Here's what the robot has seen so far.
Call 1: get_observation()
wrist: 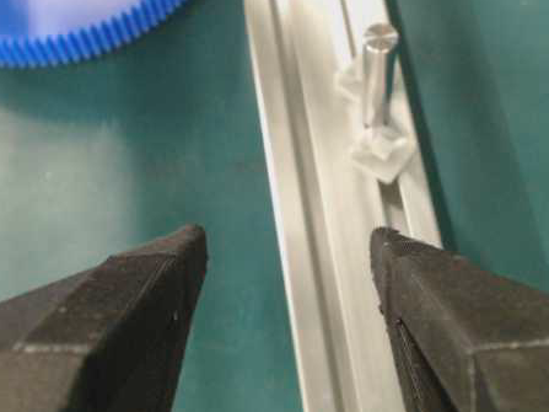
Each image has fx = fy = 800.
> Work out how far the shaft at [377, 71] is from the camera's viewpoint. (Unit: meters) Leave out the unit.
0.276
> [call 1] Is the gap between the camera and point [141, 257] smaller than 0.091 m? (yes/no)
No
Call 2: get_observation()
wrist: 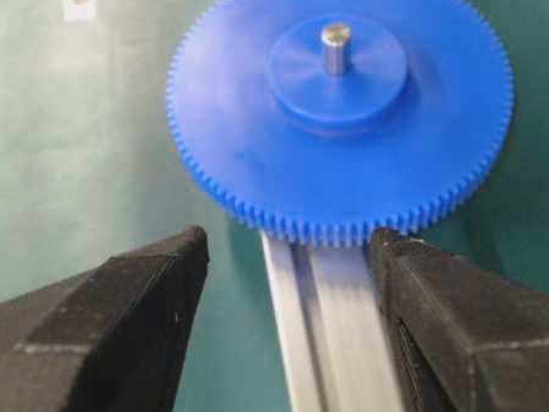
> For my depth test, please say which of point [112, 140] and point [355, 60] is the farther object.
point [112, 140]
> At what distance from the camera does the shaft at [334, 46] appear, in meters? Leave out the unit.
0.324
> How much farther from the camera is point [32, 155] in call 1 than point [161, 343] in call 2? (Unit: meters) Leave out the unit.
0.227
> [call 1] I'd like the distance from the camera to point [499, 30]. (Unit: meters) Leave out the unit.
0.357
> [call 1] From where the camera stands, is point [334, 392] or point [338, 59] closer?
point [334, 392]
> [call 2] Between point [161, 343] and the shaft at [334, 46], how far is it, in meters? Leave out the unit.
0.221
